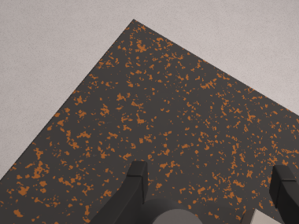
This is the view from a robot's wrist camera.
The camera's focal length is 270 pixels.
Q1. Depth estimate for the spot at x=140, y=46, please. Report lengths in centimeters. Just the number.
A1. 34.2

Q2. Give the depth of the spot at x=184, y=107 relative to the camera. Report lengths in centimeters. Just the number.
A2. 31.5

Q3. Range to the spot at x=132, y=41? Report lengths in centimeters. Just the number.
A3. 34.3

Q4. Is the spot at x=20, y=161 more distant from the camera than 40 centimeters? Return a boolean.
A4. False

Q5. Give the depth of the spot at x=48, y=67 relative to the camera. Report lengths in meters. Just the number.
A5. 1.080

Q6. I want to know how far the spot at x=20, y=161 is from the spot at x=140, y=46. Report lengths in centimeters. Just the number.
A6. 18.1

